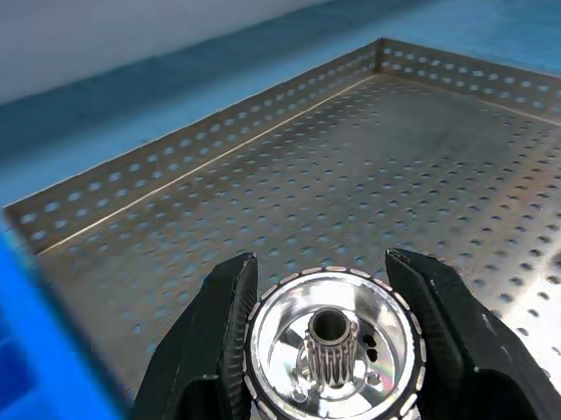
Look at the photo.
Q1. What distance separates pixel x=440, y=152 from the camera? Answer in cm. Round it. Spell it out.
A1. Thirty-seven centimetres

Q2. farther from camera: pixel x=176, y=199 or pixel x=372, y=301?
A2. Pixel x=176, y=199

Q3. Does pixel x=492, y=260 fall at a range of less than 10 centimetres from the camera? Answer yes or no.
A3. No

